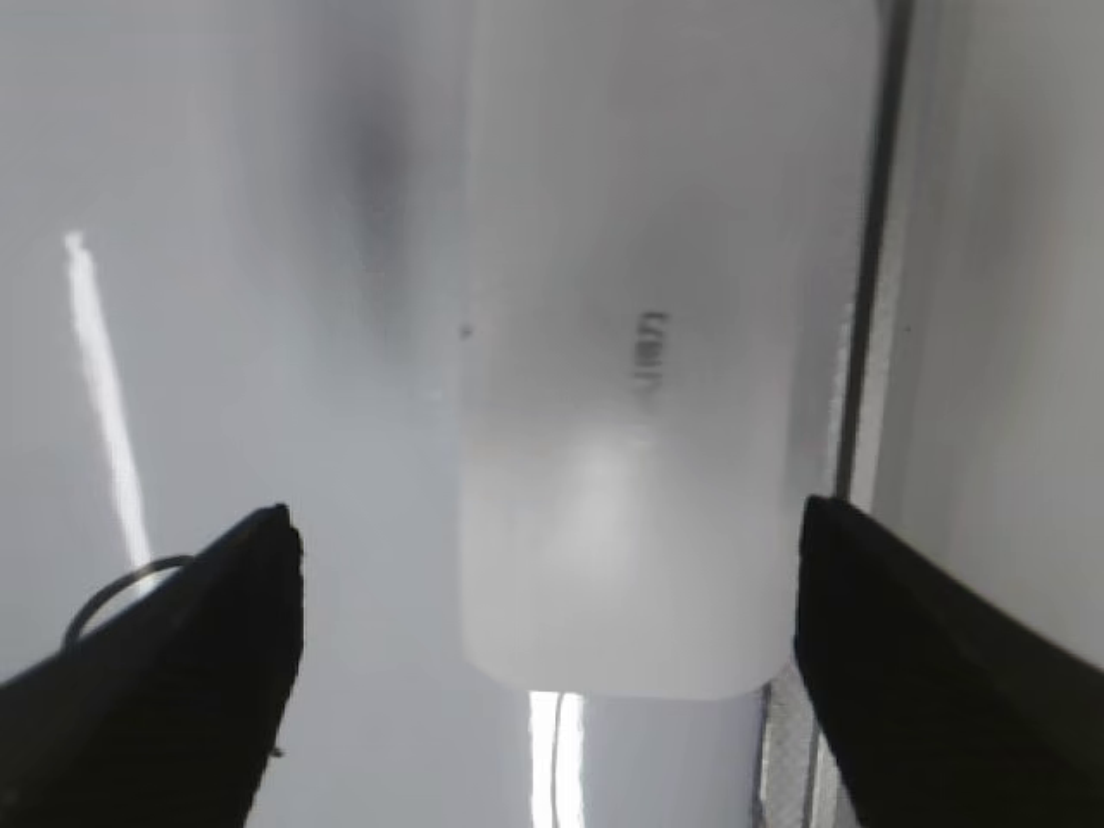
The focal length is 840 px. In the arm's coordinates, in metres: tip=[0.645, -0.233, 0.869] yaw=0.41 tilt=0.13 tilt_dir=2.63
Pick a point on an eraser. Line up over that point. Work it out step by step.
Eraser: at (656, 347)
Spot straight below the gripper: (559, 452)
Offset right in the picture ≈ 0.017 m
Offset up in the picture ≈ 0.022 m
Picture right, in the arm's axes = (cos(yaw), sin(yaw)) = (cos(0.41), sin(0.41)) = (0.917, 0.399)
Picture up, in the arm's axes = (-sin(yaw), cos(yaw)) = (-0.399, 0.917)
Move = offset right × picture right + offset up × picture up = 0.017 × (0.917, 0.399) + 0.022 × (-0.399, 0.917) = (0.007, 0.027) m
Goal = tip + move = (0.645, -0.233) + (0.007, 0.027) = (0.652, -0.206) m
Distance to move = √(0.007² + 0.027²) = 0.028 m
Lined up before the move (within 0.02 m)? 0.028 ≥ 0.02, so no
